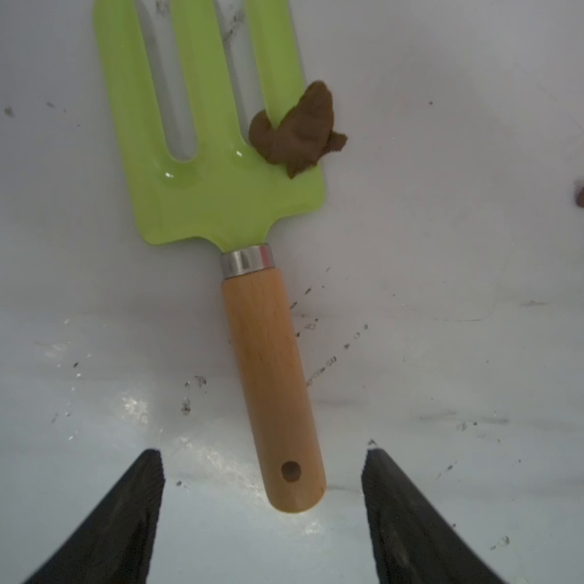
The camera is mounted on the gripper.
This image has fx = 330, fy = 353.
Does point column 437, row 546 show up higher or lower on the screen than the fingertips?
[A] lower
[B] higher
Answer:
A
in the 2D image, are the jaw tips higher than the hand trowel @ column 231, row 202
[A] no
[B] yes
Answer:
A
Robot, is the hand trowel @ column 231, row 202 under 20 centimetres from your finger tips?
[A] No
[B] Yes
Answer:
B
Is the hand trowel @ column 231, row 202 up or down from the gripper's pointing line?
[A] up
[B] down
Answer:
A
